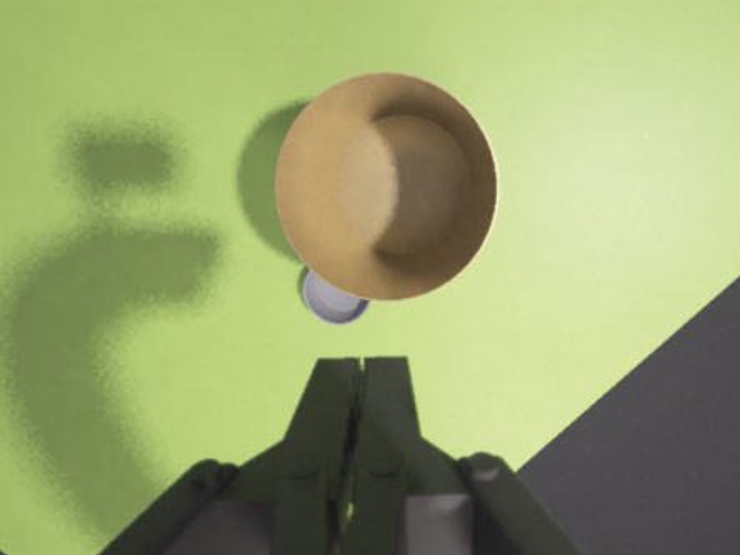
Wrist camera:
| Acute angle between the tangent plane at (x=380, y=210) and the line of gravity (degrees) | 90 |
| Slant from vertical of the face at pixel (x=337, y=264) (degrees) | 1 |
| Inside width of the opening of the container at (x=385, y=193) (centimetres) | 12.4 |
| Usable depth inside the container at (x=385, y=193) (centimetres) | 14.8 |
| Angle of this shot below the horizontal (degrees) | 76 |
